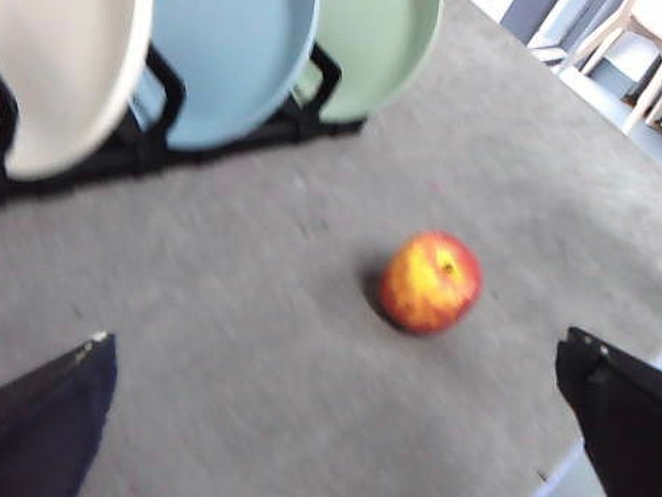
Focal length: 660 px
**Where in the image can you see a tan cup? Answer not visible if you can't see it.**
not visible

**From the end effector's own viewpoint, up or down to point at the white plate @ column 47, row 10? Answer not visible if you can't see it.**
up

